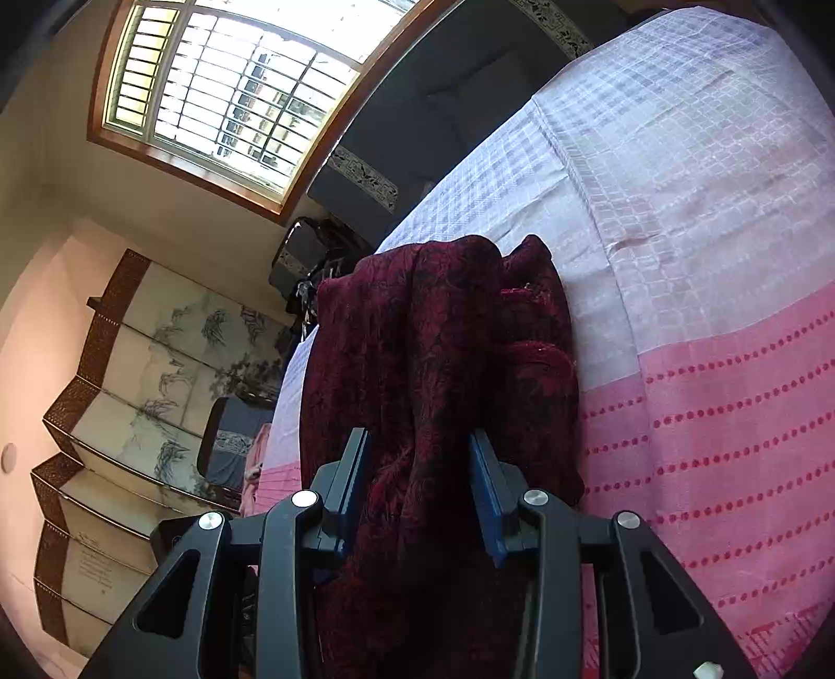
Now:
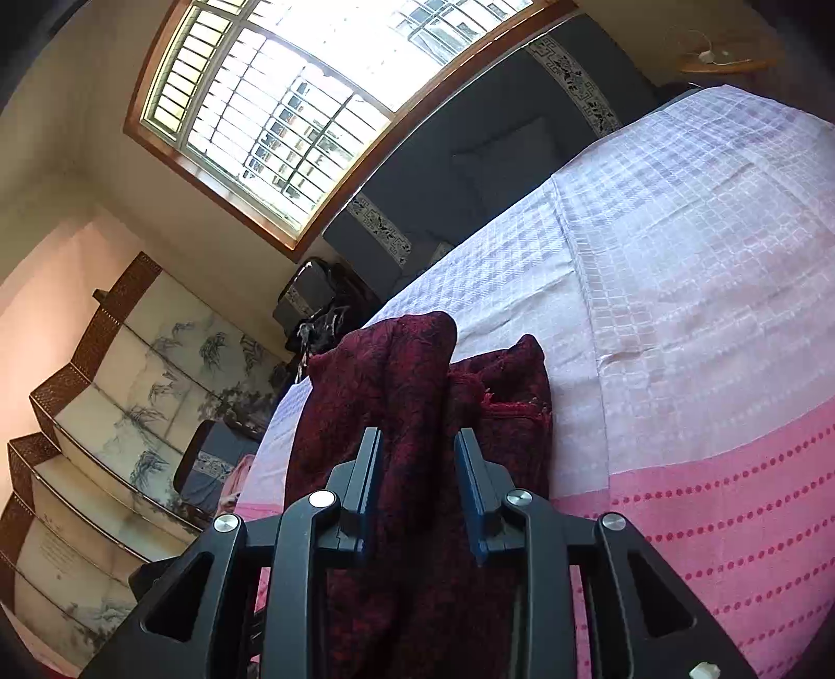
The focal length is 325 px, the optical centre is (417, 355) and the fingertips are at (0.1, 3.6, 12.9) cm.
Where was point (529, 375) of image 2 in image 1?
[538, 271]
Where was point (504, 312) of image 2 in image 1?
[503, 224]
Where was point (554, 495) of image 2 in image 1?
[583, 389]
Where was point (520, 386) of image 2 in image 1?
[531, 282]
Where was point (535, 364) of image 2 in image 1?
[542, 260]
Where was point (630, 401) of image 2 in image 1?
[645, 282]
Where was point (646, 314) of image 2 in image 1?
[646, 205]
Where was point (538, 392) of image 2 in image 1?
[550, 287]
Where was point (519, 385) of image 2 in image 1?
[530, 281]
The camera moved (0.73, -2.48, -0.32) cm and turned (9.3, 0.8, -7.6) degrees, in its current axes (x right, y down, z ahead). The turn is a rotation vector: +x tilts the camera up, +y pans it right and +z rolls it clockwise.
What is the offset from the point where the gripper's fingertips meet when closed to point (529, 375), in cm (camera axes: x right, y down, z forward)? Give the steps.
In image 1: (538, 271)
Lens distortion: too large to triangulate
Depth ≈ 19.6 cm
Right of the camera ≈ 7.1 cm
Down from the camera ≈ 1.2 cm
Offset = (right, down, depth) - fingertips = (7.1, 1.2, 19.6) - (0.1, 3.6, 12.9) = (7.0, -2.4, 6.7) cm
Would closing now pinch that exact spot? no
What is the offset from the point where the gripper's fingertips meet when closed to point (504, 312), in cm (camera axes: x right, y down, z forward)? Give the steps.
In image 1: (503, 224)
Lens distortion: too large to triangulate
Depth ≈ 30.5 cm
Right of the camera ≈ 8.5 cm
Down from the camera ≈ -4.2 cm
Offset = (right, down, depth) - fingertips = (8.5, -4.2, 30.5) - (0.1, 3.6, 12.9) = (8.4, -7.8, 17.6) cm
Would closing now pinch that exact spot? no
